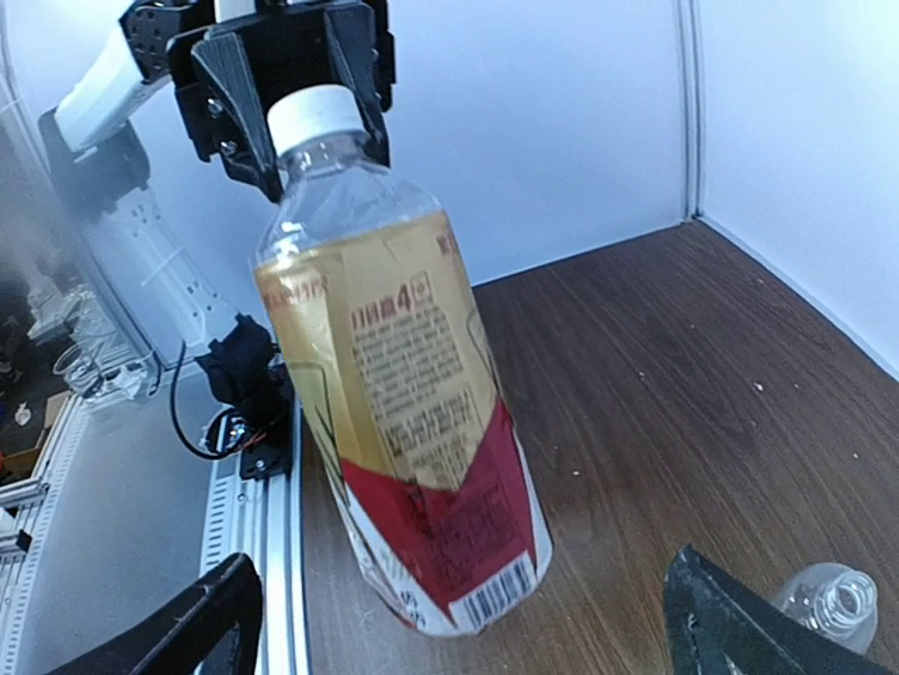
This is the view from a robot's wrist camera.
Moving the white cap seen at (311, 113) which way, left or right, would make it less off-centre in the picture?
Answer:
Right
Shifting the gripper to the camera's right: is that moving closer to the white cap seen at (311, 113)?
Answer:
No
